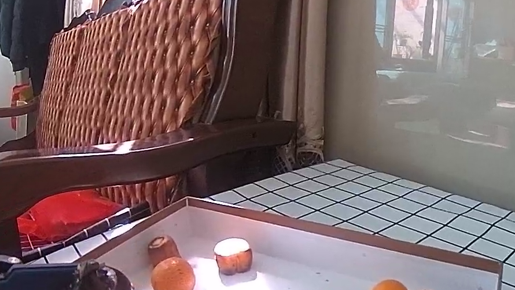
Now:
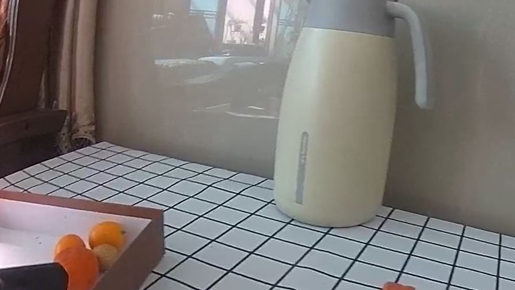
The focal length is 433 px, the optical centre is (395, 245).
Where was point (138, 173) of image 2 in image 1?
[402, 201]
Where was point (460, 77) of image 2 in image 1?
out of view
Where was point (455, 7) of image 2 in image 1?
out of view
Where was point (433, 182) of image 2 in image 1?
out of view
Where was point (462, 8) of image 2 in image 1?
out of view
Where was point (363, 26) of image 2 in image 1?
out of view
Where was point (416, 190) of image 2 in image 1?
out of view
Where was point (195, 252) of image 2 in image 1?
out of view
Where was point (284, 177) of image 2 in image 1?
out of view
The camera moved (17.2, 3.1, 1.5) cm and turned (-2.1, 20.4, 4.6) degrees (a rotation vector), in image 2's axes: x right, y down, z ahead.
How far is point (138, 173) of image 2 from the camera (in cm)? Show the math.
In image 1: (402, 201)
Lens distortion: too large to triangulate
Estimated depth ≈ 54.5 cm
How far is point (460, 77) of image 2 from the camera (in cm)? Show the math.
In image 1: out of view, so can't triangulate
Estimated depth ≈ 51.3 cm
